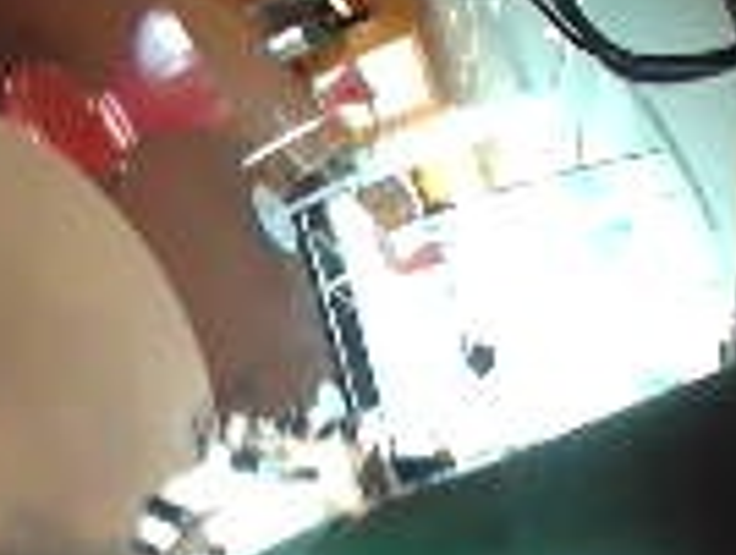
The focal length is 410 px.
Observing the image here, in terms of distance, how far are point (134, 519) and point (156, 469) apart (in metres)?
0.081

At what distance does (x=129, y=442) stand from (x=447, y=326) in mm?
3572

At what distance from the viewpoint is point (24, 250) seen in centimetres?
43.7

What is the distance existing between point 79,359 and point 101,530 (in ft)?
0.713

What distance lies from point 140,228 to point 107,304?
1.503m

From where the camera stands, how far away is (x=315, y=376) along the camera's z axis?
2904mm

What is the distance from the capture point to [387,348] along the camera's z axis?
3748 millimetres

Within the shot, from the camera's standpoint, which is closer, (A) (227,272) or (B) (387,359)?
(A) (227,272)

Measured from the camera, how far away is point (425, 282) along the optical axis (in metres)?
4.060

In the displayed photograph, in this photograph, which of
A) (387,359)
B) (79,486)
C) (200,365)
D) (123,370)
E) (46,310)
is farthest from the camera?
(387,359)

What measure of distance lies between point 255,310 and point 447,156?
399.7 cm

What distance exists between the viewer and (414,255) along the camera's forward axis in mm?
2913

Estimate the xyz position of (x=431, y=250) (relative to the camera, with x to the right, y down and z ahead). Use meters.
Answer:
(0.405, -0.186, 2.849)

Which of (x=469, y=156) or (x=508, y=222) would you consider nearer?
(x=508, y=222)

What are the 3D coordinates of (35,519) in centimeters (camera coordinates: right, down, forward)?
(-33.8, 20.9, 27.9)

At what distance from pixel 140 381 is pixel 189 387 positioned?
0.327ft

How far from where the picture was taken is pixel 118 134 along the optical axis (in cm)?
131.1

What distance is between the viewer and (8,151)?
1.552ft

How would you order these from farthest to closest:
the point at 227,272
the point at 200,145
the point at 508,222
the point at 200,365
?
the point at 508,222
the point at 200,145
the point at 227,272
the point at 200,365

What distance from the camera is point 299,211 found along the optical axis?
3.882m

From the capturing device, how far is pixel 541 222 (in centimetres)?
437.6

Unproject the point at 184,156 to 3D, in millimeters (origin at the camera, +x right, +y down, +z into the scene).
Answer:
(-1087, -832, 2583)

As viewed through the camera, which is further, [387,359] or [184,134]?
[387,359]
